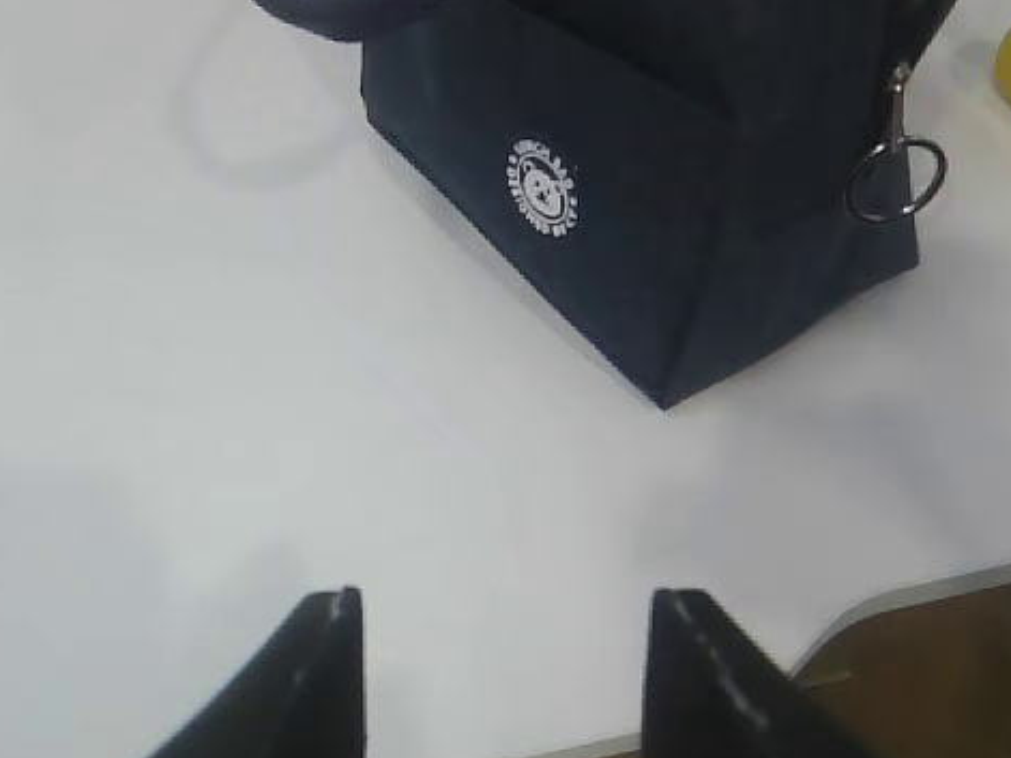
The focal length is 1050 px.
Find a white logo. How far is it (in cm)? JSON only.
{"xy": [539, 181], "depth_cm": 37.1}
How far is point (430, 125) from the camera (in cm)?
42.1
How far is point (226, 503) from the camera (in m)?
0.390
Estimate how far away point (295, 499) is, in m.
0.387
